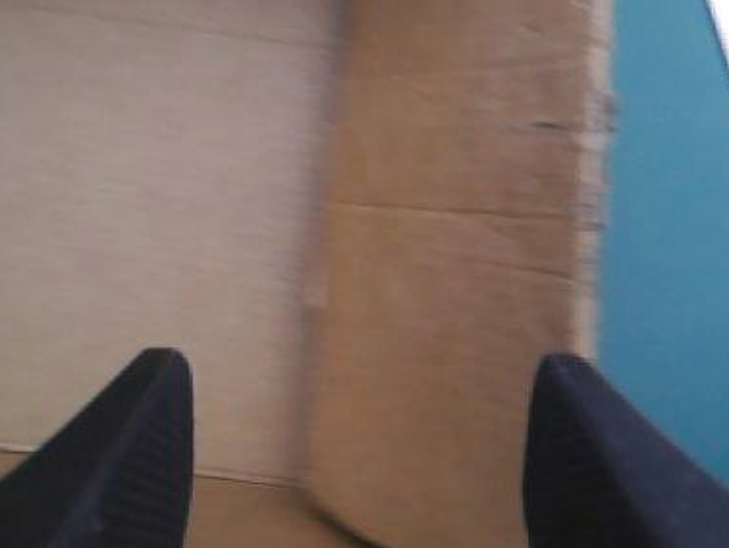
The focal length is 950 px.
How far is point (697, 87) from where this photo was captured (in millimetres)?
308

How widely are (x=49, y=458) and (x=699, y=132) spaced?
0.866 feet

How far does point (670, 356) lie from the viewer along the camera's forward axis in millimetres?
309

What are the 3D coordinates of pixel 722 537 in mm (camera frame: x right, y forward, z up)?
(29, 83, -21)

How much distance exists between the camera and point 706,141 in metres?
0.31

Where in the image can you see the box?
(83, 178)

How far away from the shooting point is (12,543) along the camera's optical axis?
0.256 feet

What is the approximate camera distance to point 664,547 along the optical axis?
0.08 m

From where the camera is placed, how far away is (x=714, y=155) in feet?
1.01

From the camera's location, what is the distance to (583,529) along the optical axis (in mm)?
101

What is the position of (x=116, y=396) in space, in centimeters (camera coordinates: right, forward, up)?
(-2.7, 10.4, -1.3)

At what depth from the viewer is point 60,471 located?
0.09 metres
